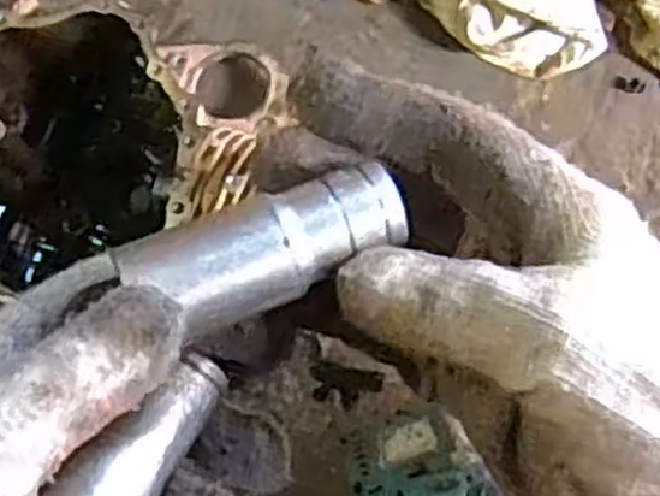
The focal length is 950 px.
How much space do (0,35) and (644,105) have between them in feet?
1.707

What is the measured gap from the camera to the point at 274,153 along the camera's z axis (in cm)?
28.0

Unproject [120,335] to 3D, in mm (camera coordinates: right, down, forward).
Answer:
(-49, 20, 228)

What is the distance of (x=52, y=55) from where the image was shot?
0.756 m

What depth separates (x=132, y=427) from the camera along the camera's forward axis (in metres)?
0.281

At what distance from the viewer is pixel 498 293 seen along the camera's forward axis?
236 mm

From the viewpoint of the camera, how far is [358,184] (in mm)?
264

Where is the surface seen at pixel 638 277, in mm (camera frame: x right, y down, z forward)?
(80, 7, 240)

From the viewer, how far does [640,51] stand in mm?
779

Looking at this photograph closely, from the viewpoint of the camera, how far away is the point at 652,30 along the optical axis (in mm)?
768

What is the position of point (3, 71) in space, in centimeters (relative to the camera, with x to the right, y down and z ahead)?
(-25.3, -13.8, 74.0)

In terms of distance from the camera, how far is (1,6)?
0.731 metres

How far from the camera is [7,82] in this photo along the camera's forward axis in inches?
29.34

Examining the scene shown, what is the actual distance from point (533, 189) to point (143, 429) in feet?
0.433
